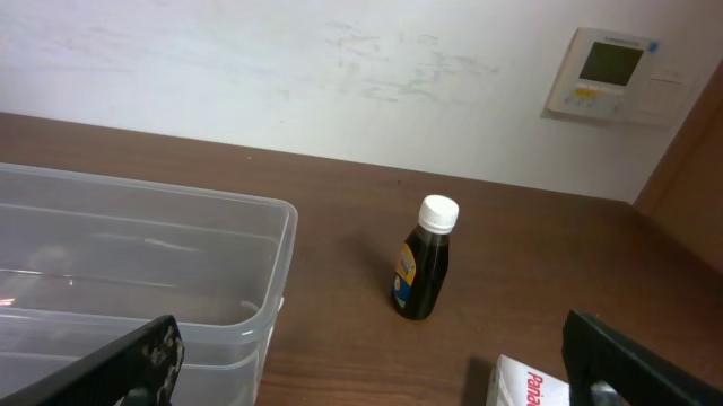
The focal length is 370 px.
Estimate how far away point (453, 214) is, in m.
0.293
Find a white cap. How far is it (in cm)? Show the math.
Pixel: (441, 209)
Edges: (420, 208), (455, 220)
Apparent span = sqrt((455 - 420)^2 + (220 - 208)^2) = 37 px
Physical span: about 2.9 cm
Distance from the camera = focal length * physical span / apparent span = 370 * 2.9 / 37 = 29.0 cm
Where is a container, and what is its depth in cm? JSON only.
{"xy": [127, 252], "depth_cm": 29.6}
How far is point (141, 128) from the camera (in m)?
0.601
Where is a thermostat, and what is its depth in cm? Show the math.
Pixel: (603, 77)
Edges: (594, 116), (610, 32)
Apparent span = sqrt((610 - 594)^2 + (116 - 32)^2) = 86 px
Physical span: about 13.1 cm
Distance from the camera = focal length * physical span / apparent span = 370 * 13.1 / 86 = 56.4 cm
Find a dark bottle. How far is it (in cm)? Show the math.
Pixel: (420, 275)
Edges: (402, 249), (448, 265)
Apparent span = sqrt((448 - 402)^2 + (265 - 249)^2) = 49 px
Physical span: about 4.1 cm
Distance from the camera = focal length * physical span / apparent span = 370 * 4.1 / 49 = 31.0 cm
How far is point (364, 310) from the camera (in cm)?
33.5
